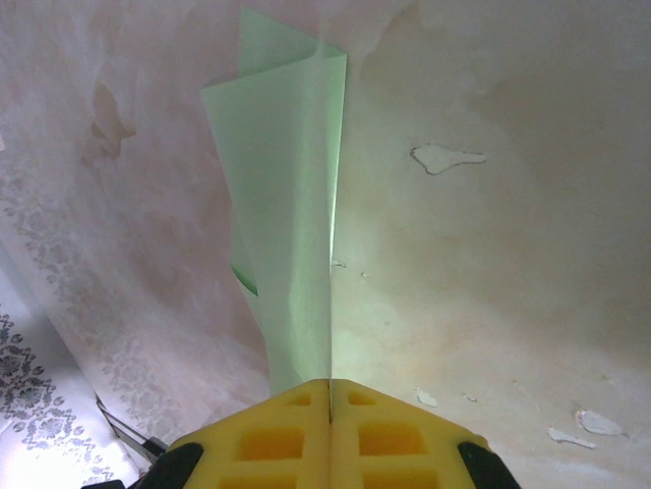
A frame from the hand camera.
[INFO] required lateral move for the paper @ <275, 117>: left
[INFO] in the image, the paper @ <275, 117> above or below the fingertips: above
